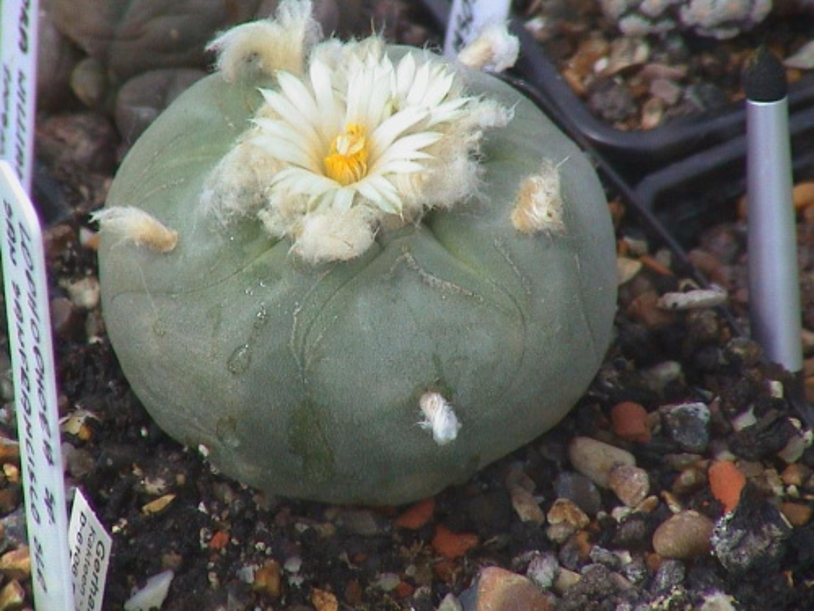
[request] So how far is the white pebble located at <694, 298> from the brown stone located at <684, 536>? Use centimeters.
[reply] 5.6 centimeters
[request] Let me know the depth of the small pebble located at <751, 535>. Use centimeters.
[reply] 27.1 centimeters
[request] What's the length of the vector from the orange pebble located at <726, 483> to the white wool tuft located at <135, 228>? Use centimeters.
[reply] 11.0 centimeters
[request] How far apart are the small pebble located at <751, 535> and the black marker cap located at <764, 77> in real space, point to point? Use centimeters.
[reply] 7.8 centimeters
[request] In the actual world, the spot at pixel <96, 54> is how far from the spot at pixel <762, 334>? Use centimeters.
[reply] 14.0 centimeters
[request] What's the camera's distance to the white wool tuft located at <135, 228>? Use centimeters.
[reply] 24.8 centimeters
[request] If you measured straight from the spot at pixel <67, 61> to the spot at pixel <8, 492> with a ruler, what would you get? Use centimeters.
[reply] 9.9 centimeters
